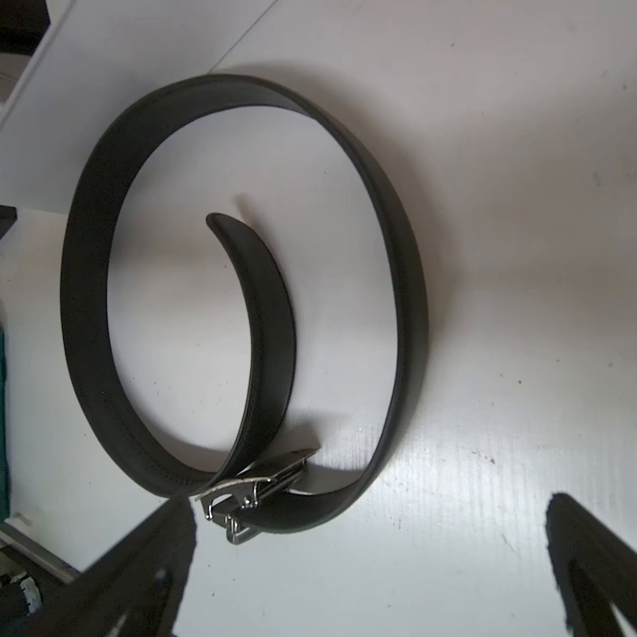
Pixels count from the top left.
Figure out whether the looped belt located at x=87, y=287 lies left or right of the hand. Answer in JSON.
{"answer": "left"}
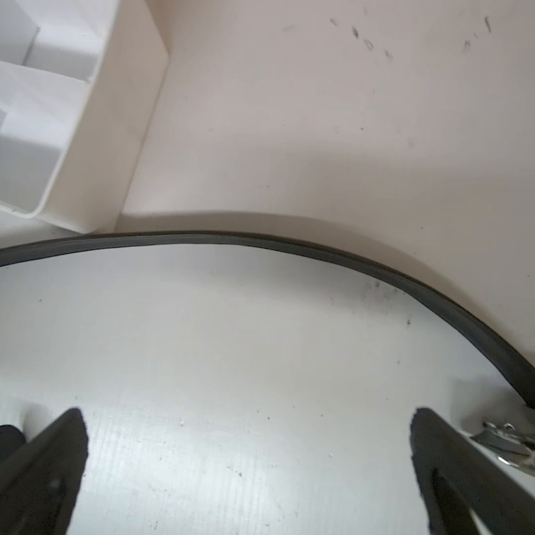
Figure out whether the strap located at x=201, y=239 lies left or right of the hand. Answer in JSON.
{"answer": "left"}
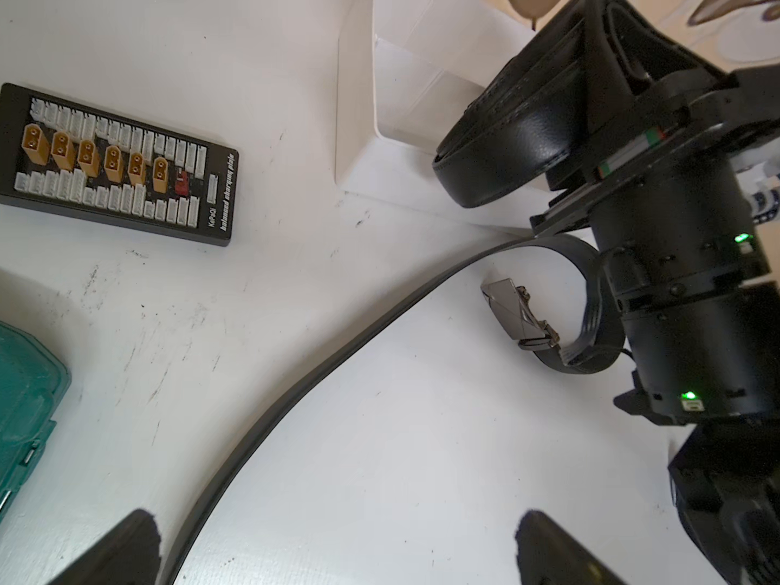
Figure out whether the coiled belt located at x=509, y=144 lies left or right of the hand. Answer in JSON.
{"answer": "right"}
